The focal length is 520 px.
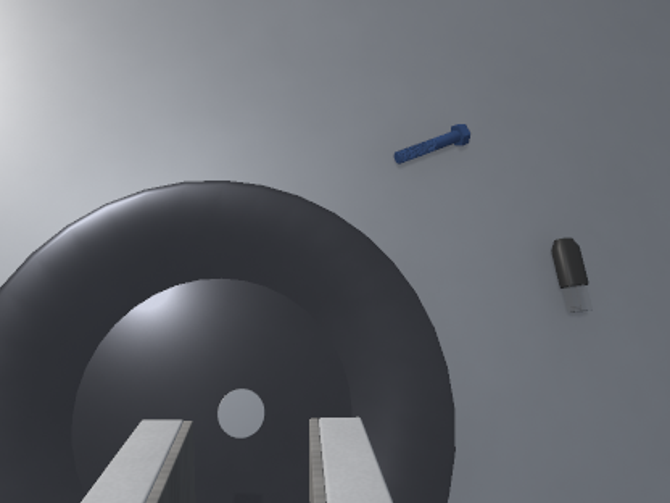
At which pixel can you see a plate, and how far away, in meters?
(176, 347), 0.262 meters

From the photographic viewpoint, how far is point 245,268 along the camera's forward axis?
0.911 feet

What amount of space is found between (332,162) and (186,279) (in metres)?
0.112

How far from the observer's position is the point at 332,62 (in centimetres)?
32.9

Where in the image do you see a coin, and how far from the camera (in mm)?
[240, 413], 259 mm

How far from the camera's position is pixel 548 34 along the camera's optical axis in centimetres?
37.5

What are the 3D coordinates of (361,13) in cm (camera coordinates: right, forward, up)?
(1.7, 34.4, 15.9)

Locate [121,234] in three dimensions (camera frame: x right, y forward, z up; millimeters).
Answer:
(-110, 259, 9)

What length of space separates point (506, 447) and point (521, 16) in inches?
11.37

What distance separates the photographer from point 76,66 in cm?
29.0

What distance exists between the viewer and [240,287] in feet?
0.908

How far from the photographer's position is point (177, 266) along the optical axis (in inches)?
10.59

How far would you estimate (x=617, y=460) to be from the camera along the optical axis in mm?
306

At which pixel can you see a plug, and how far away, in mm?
[572, 274], 316 mm

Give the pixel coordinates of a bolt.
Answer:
(435, 144)

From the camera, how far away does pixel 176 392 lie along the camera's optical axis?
0.257 metres
